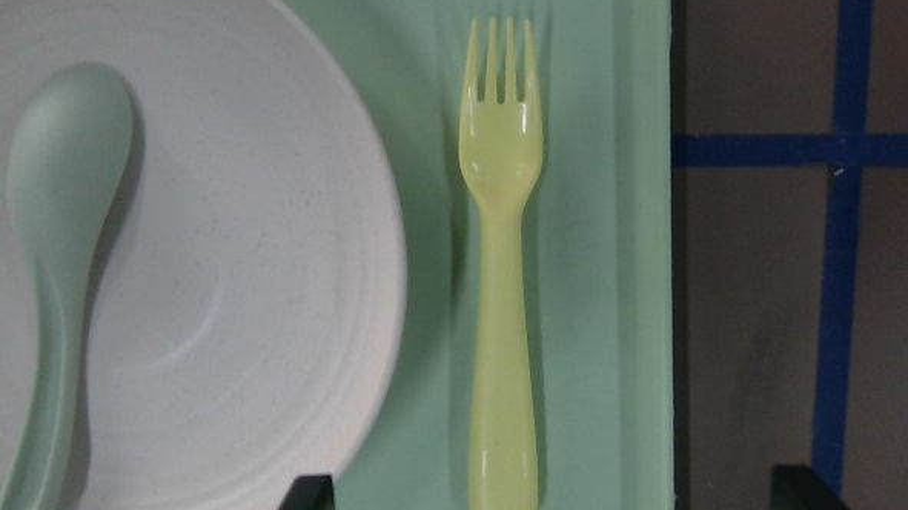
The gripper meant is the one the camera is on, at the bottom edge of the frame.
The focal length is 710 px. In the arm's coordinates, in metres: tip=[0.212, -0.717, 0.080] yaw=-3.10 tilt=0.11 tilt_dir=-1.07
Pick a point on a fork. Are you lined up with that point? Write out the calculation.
Fork: at (500, 135)
Going straight down, the gripper lands at: (545, 415)
Error right in the picture ≈ -0.011 m
Error up in the picture ≈ 0.086 m
Picture right, in the arm's axes = (cos(yaw), sin(yaw)) = (cos(-3.10), sin(-3.10)) = (-0.999, -0.042)
Picture up, in the arm's axes = (-sin(yaw), cos(yaw)) = (0.042, -0.999)
Move = error right × picture right + error up × picture up = -0.011 × (-0.999, -0.042) + 0.086 × (0.042, -0.999) = (0.015, -0.085) m
New position = tip + move = (0.212, -0.717) + (0.015, -0.085) = (0.227, -0.802) m
Distance to move = √(0.015² + (-0.085)²) = 0.086 m
Lined up (within 0.02 m)? 0.086 ≥ 0.02, so no
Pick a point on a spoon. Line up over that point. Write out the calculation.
Spoon: at (72, 135)
Going straight down, the gripper lands at: (545, 415)
Error right in the picture ≈ -0.137 m
Error up in the picture ≈ 0.089 m
Picture right, in the arm's axes = (cos(yaw), sin(yaw)) = (cos(-3.10), sin(-3.10)) = (-0.999, -0.042)
Picture up, in the arm's axes = (-sin(yaw), cos(yaw)) = (0.042, -0.999)
Move = error right × picture right + error up × picture up = -0.137 × (-0.999, -0.042) + 0.089 × (0.042, -0.999) = (0.141, -0.083) m
New position = tip + move = (0.212, -0.717) + (0.141, -0.083) = (0.353, -0.800) m
Distance to move = √(0.141² + (-0.083)²) = 0.164 m
Lined up before moving (within 0.02 m)? 0.164 ≥ 0.02, so no
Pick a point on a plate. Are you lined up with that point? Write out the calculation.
Plate: at (251, 292)
Going straight down, the gripper lands at: (545, 415)
Error right in the picture ≈ -0.090 m
Error up in the picture ≈ 0.040 m
Picture right, in the arm's axes = (cos(yaw), sin(yaw)) = (cos(-3.10), sin(-3.10)) = (-0.999, -0.042)
Picture up, in the arm's axes = (-sin(yaw), cos(yaw)) = (0.042, -0.999)
Move = error right × picture right + error up × picture up = -0.090 × (-0.999, -0.042) + 0.040 × (0.042, -0.999) = (0.092, -0.036) m
New position = tip + move = (0.212, -0.717) + (0.092, -0.036) = (0.304, -0.753) m
Distance to move = √(0.092² + (-0.036)²) = 0.099 m
Lined up (within 0.02 m)? 0.099 ≥ 0.02, so no
